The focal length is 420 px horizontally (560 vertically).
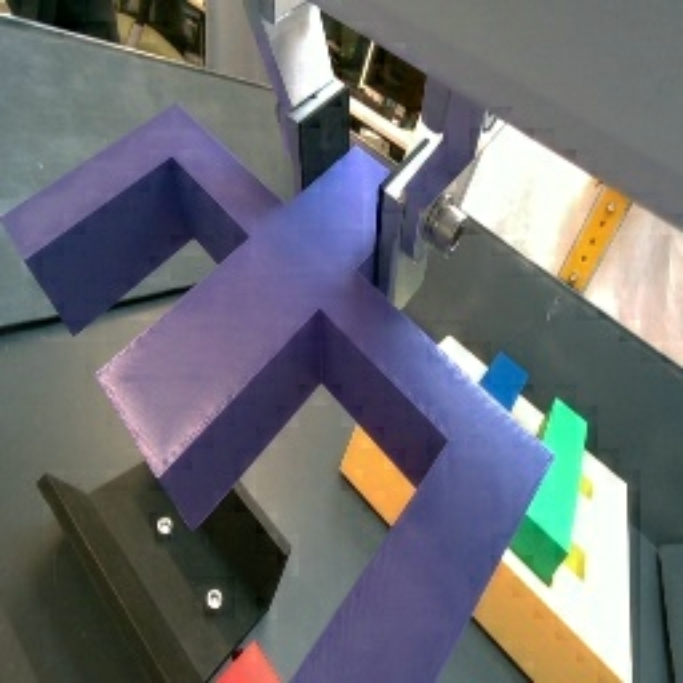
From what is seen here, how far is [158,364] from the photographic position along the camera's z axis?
102 millimetres

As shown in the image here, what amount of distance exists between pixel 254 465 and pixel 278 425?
0.793 feet

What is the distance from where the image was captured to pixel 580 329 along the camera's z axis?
20.95 inches

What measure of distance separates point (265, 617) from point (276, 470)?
3.94 inches

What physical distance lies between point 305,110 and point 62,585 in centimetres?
24.2

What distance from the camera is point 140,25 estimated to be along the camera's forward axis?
7.474 feet

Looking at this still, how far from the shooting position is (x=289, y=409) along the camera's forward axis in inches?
4.83

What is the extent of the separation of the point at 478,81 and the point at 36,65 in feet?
1.511

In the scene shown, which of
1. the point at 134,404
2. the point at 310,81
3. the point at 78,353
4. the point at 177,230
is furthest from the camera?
the point at 78,353

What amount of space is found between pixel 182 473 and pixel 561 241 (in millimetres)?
657

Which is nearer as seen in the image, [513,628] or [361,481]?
[513,628]

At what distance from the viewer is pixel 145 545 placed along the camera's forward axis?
0.866 feet

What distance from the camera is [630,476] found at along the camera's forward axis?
0.510 metres

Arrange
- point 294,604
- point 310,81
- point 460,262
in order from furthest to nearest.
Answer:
point 460,262 → point 294,604 → point 310,81

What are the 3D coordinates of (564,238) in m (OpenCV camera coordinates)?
(0.342, -0.114, 0.614)

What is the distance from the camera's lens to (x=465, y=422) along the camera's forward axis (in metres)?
0.097

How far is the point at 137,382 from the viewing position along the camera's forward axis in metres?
0.100

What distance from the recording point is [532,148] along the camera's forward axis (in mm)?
626

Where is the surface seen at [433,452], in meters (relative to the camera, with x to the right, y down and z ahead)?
(0.024, 0.020, 0.101)

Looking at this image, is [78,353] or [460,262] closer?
[78,353]

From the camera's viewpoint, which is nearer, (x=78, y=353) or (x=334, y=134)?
(x=334, y=134)

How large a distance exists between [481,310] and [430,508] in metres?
0.539

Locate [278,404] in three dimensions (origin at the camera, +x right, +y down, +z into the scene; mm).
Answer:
(-15, 13, 116)
